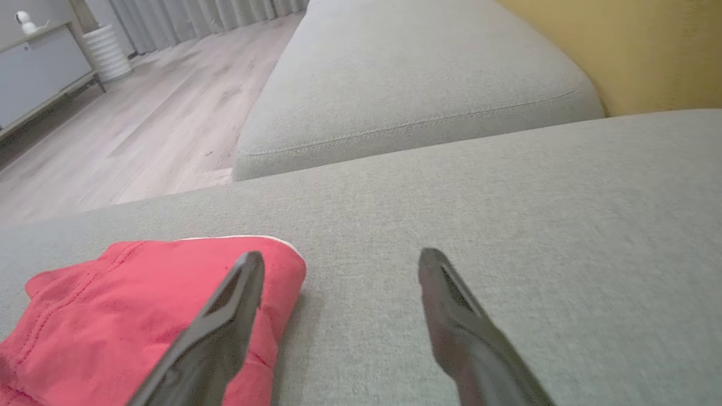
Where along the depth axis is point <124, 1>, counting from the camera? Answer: 334.4cm
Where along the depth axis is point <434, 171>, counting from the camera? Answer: 36.6cm
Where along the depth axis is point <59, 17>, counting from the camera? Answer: 276.9cm
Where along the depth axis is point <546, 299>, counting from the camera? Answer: 22.5cm
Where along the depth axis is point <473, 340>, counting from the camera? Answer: 7.8cm
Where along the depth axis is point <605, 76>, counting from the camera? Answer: 56.3cm
